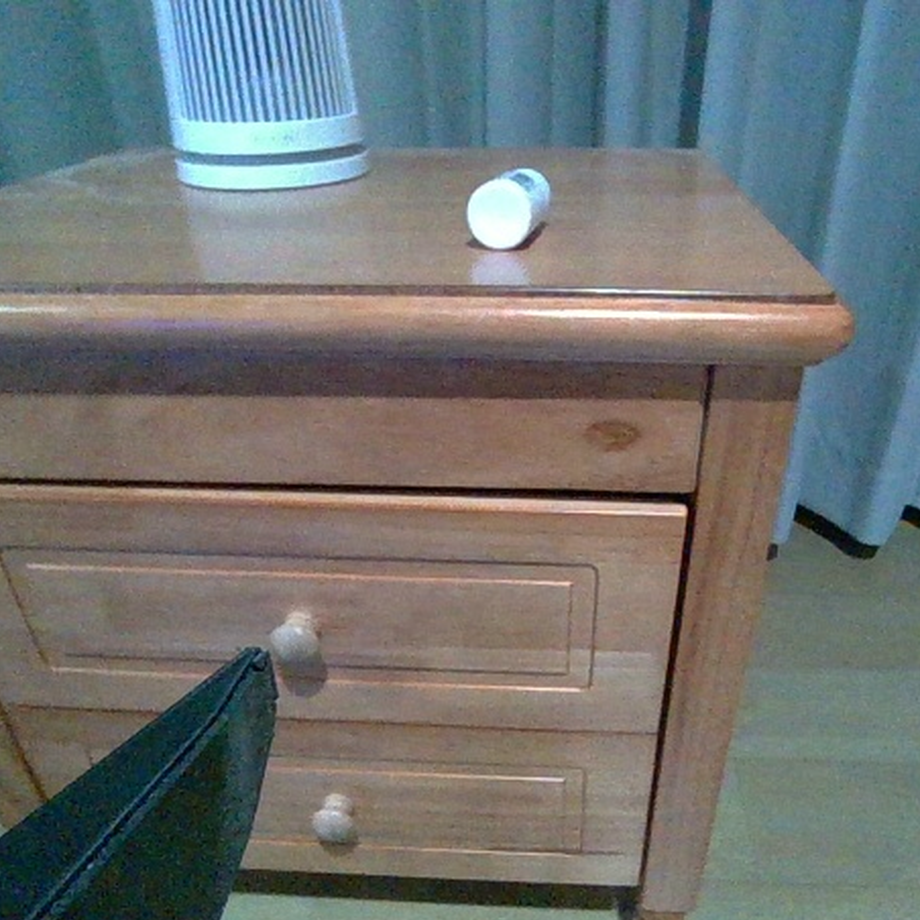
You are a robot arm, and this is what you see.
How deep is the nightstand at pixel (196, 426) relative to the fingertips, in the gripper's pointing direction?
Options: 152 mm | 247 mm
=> 247 mm
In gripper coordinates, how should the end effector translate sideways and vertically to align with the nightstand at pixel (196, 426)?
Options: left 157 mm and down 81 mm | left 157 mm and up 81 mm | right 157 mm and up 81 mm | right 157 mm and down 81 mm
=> left 157 mm and down 81 mm
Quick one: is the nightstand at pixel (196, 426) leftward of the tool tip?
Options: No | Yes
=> Yes
